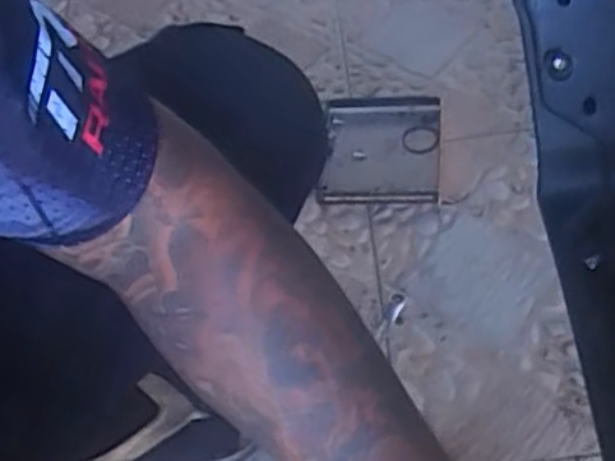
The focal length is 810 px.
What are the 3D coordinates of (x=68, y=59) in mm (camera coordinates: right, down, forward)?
(-95, -68, 327)

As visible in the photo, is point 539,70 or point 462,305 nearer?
point 539,70

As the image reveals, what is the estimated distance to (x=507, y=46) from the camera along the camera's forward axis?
101.3 cm

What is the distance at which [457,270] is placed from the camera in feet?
2.790

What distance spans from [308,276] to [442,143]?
59.9cm

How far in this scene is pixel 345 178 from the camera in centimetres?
91.9

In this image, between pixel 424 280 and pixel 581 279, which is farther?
pixel 424 280

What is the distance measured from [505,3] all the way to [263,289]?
30.35 inches

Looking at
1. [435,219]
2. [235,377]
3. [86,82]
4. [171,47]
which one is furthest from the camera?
[435,219]

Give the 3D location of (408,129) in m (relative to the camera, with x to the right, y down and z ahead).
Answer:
(0.121, -0.120, 0.961)

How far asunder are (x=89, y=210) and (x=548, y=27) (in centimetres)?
30.3

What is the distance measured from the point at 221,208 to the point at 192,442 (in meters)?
0.421

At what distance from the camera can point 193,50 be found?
0.487 m

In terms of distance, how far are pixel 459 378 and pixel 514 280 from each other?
12.0cm

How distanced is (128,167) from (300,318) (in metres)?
0.100

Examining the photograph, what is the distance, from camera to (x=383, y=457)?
353 millimetres

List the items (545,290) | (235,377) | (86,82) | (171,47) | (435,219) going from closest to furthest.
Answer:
(86,82)
(235,377)
(171,47)
(545,290)
(435,219)

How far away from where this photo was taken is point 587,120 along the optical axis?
1.662ft

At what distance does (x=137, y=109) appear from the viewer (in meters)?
0.355

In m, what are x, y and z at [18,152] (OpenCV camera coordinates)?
(-0.107, -0.029, 0.307)

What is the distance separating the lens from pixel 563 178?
0.515 meters

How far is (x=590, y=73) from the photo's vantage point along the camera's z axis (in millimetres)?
497

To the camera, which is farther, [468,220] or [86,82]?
[468,220]
